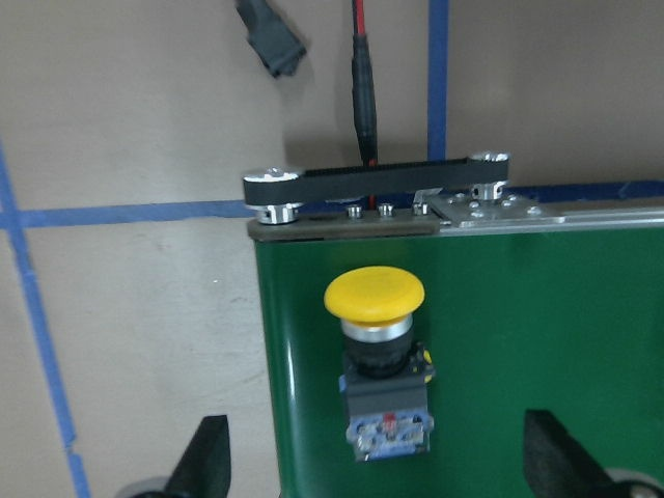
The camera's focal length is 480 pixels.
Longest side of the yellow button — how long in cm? around 4.1 cm
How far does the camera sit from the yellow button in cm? Its depth is about 19.3 cm.
